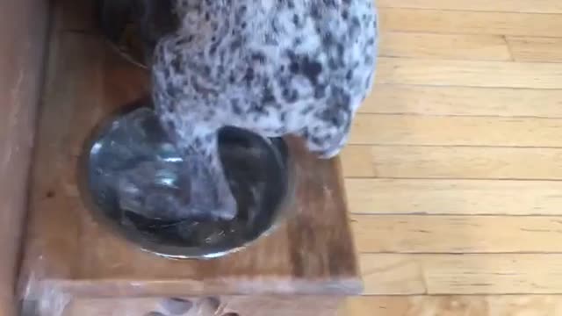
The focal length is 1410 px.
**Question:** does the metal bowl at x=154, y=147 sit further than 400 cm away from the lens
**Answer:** No.

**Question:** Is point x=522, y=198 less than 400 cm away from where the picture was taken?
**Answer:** Yes.

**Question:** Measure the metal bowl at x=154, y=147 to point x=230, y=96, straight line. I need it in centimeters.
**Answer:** 28 cm.

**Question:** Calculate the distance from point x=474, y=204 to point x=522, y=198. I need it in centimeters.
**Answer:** 8 cm.

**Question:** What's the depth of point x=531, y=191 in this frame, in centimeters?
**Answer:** 229 cm.

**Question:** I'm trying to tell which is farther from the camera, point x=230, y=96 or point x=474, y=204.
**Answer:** Point x=474, y=204.

